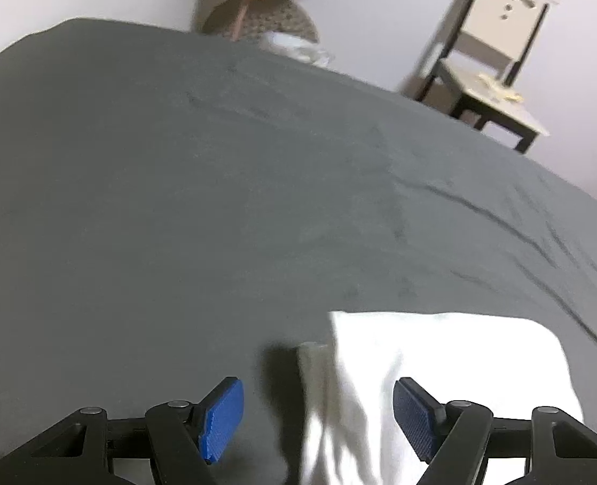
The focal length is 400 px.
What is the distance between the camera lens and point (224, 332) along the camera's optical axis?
193 mm

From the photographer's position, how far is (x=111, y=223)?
0.717 ft

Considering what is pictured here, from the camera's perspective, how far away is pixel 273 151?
0.32 meters

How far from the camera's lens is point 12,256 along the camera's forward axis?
180mm

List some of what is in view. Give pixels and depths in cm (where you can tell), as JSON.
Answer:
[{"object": "soft white folded cloth", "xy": [440, 389]}, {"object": "dark grey bed sheet", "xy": [130, 218], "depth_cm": 22.5}]

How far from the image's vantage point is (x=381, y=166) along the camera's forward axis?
0.37m

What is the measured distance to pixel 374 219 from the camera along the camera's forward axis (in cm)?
30.2

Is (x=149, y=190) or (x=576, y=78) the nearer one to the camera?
(x=149, y=190)

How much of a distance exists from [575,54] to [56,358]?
217.3 centimetres

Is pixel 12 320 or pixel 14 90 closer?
pixel 12 320

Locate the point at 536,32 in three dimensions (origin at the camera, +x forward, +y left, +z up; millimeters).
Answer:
(1412, -1044, 983)

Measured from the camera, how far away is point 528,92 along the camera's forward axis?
64.67 inches

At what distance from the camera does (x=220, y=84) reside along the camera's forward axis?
0.39 meters

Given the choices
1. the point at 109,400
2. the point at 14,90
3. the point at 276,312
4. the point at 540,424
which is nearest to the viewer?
the point at 540,424

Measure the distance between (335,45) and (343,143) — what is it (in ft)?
4.75

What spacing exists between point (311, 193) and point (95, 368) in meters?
0.19

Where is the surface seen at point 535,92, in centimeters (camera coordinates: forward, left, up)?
(163.2, -113.6, 76.4)

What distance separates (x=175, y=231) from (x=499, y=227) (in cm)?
31.1
